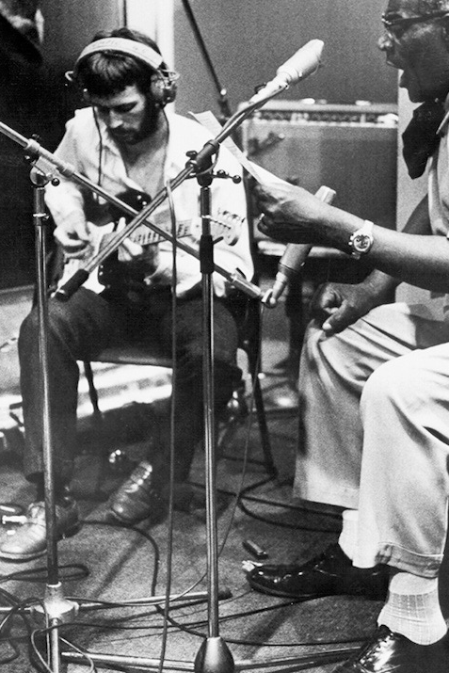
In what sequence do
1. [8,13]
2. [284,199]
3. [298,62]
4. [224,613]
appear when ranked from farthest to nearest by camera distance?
[8,13] → [224,613] → [284,199] → [298,62]

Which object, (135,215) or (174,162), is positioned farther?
(174,162)

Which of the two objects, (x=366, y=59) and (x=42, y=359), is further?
(x=366, y=59)

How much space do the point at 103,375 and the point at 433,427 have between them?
238 cm

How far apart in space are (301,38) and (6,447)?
219cm

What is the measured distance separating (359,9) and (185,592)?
2.83m

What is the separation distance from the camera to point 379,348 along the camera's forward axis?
127 inches

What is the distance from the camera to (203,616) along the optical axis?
324 centimetres

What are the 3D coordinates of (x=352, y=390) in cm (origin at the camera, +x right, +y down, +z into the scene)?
(32, 13, 320)

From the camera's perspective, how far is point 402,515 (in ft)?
8.90

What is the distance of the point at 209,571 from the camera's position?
246cm

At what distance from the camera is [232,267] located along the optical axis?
12.6 ft

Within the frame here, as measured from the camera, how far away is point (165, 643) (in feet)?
9.02

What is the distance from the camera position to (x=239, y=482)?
4.28 metres

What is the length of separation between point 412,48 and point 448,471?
1.00m

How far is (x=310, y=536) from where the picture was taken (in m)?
3.79

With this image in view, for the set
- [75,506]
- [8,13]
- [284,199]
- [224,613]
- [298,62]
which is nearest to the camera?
[298,62]

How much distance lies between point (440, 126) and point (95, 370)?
2.19m

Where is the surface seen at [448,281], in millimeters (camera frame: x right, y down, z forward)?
(497, -121, 2864)

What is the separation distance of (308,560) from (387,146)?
6.40ft

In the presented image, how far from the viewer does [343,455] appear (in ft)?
10.5

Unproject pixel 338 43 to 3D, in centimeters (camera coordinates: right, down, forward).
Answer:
(47, -120, 533)

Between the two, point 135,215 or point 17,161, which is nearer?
point 135,215
